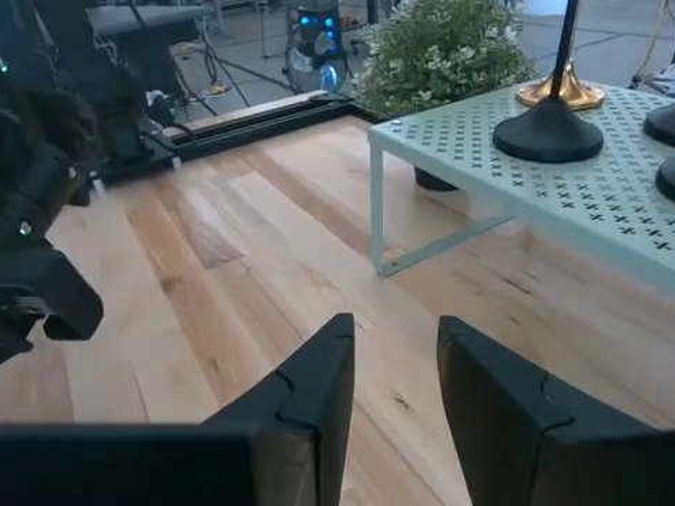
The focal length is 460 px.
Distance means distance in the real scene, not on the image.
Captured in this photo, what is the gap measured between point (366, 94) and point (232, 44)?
453.6 cm

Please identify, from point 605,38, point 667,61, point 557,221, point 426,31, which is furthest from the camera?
point 605,38

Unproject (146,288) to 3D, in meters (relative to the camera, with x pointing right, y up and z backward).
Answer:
(-0.177, -0.033, -0.431)

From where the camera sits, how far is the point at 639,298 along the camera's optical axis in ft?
1.157

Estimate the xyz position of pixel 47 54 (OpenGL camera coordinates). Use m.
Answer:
(-0.229, 0.157, -0.368)

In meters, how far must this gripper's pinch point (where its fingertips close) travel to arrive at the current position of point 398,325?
0.254

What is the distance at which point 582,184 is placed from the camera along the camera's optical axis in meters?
0.246

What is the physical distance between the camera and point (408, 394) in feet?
0.992

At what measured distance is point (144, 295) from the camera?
0.423 m

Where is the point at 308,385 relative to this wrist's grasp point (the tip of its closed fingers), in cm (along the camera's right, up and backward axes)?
(-1.9, -0.1, 3.9)

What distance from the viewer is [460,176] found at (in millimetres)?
275

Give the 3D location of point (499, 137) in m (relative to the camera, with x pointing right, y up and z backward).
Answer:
(0.104, 0.074, -0.291)

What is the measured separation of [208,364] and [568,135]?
0.953 ft

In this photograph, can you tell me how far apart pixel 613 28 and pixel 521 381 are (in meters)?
4.754

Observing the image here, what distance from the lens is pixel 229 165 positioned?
0.654 metres

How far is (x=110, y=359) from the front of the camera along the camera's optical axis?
0.360m

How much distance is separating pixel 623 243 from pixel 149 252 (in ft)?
1.408

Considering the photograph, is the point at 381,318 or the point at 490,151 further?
the point at 381,318

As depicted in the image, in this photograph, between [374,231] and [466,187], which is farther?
[374,231]

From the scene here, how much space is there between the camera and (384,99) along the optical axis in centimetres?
45.2

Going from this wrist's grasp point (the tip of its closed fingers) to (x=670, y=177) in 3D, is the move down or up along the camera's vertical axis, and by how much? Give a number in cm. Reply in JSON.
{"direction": "up", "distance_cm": 5.8}

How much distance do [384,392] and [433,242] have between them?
18.2 centimetres

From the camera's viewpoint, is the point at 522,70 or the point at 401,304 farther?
the point at 522,70

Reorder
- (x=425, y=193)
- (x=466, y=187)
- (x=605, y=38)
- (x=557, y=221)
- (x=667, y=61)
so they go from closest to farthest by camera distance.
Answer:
(x=557, y=221) < (x=466, y=187) < (x=425, y=193) < (x=667, y=61) < (x=605, y=38)

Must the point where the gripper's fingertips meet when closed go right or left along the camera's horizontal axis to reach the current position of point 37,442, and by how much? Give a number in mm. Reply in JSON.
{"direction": "left", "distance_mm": 38}

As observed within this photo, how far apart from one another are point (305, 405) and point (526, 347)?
0.985 ft

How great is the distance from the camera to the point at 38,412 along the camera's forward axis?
32.3 centimetres
